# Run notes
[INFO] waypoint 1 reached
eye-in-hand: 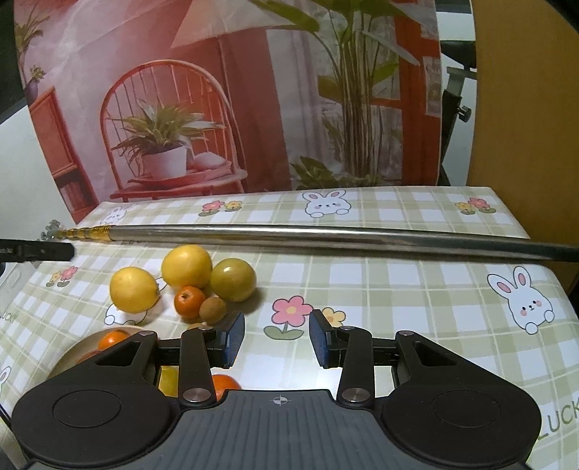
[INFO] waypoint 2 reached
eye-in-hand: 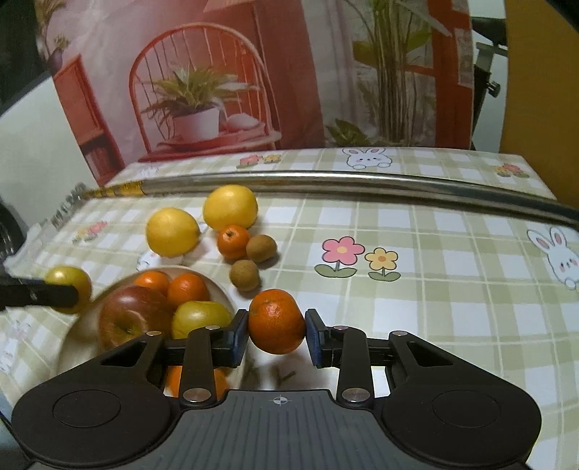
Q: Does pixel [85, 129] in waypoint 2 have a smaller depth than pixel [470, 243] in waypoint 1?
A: nope
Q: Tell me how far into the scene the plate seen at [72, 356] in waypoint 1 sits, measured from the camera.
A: approximately 23.3 cm
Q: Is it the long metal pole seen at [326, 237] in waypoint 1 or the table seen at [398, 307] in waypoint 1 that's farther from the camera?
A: the long metal pole
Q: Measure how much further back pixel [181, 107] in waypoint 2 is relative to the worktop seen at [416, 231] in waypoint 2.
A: approximately 38.5 cm
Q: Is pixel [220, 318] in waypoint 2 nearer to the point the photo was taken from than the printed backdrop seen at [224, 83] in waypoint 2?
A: yep
